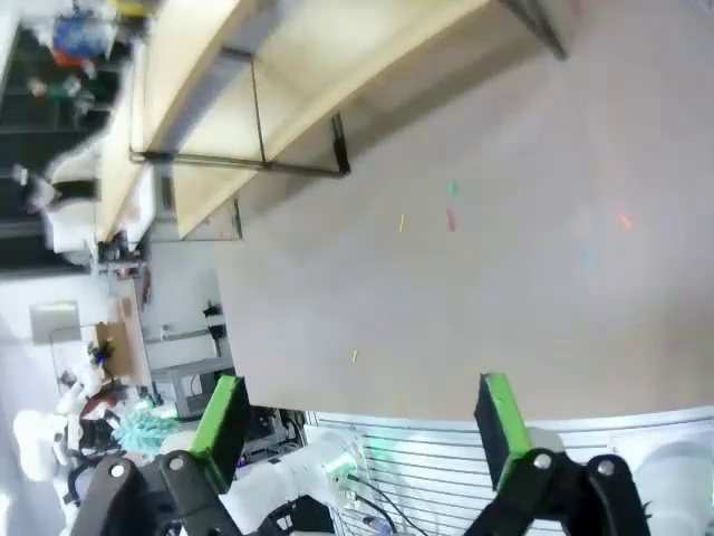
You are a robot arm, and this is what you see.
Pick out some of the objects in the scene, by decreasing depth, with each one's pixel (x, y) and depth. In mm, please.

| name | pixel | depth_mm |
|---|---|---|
| wooden shelf | [327, 51] | 448 |
| wooden shelf | [186, 36] | 330 |

